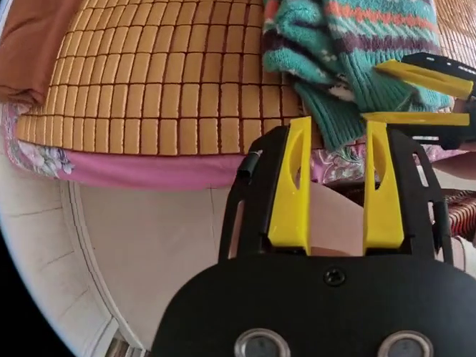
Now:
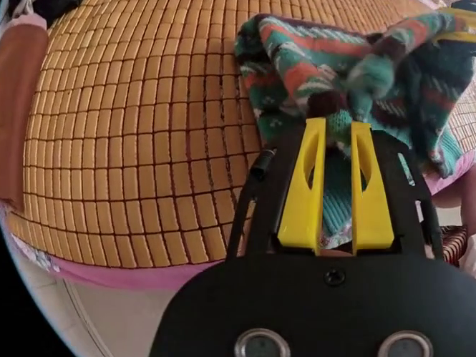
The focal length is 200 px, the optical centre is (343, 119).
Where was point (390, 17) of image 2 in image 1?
out of view
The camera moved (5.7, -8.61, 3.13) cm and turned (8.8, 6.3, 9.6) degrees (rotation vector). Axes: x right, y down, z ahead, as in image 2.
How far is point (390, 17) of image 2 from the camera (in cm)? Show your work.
Same point in image 1: out of view, so can't triangulate
Estimated depth: about 70.8 cm
